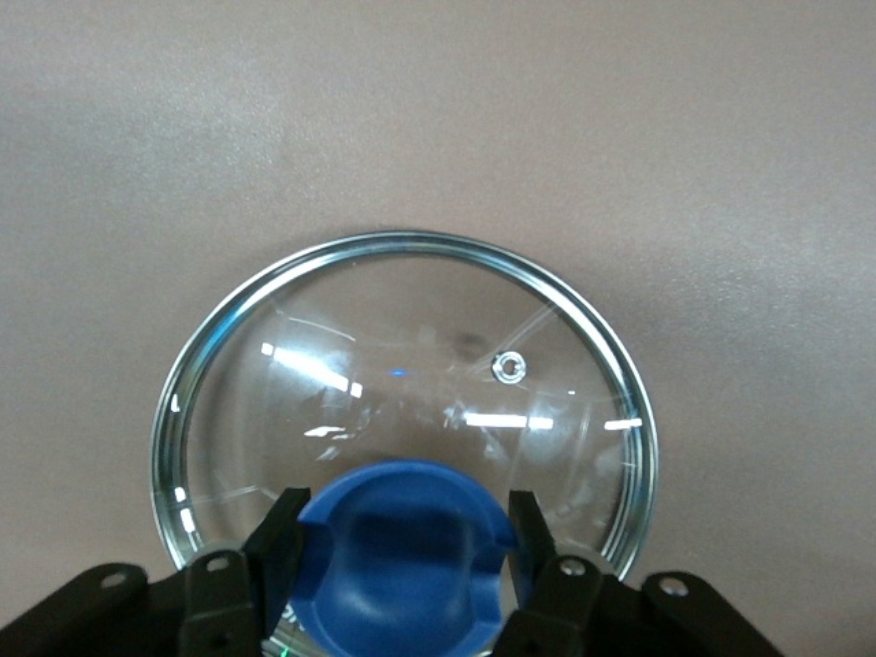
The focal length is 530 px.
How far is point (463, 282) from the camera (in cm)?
17.4
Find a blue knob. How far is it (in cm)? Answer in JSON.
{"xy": [400, 545], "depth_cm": 14.6}
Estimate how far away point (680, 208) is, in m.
0.17
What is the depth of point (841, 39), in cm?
16.3
